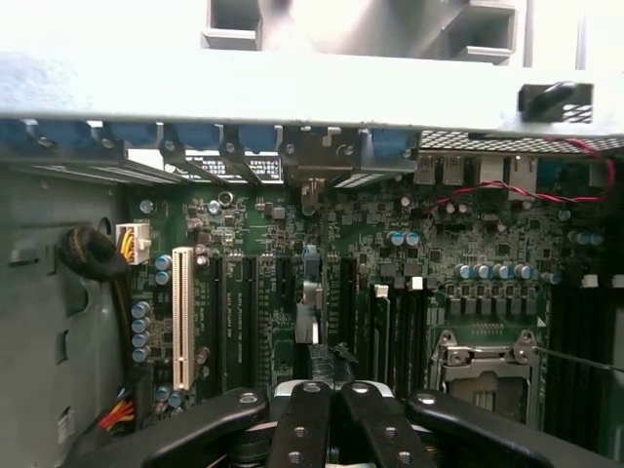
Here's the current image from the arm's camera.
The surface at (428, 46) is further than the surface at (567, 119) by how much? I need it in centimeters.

approximately 15.9cm

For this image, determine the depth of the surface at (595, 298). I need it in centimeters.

approximately 25.4cm

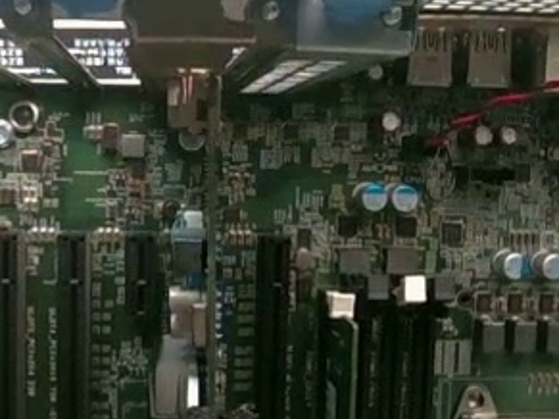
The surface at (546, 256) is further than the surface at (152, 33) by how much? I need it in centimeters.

approximately 12.4cm

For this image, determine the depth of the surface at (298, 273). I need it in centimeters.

approximately 24.1cm

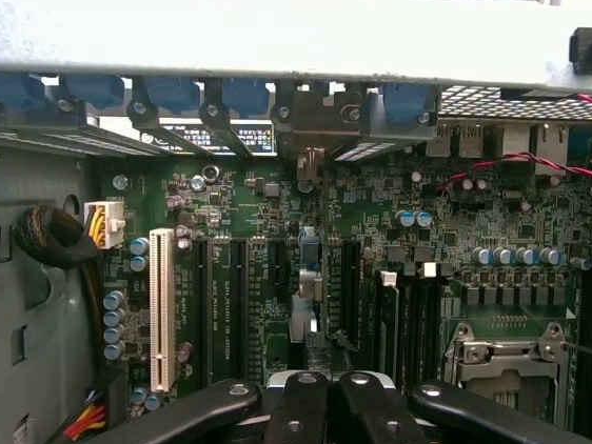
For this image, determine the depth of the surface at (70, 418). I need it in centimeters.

approximately 19.5cm

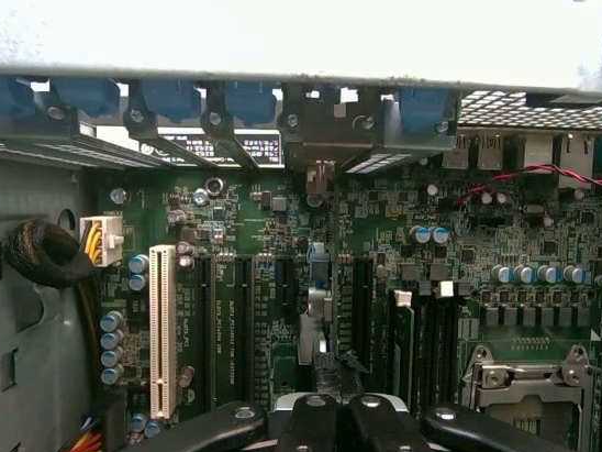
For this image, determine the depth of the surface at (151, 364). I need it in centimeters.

approximately 21.6cm

